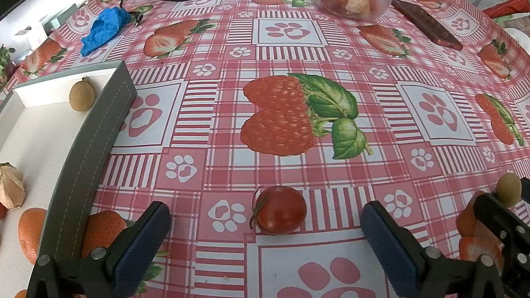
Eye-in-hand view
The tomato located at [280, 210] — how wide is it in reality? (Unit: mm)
Just about 24 millimetres.
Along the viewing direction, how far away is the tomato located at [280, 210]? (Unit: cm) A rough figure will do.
The depth is 10 centimetres.
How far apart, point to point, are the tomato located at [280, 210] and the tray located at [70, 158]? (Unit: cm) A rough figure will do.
Around 11 centimetres.
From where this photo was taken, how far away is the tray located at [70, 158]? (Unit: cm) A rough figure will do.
That's 9 centimetres.
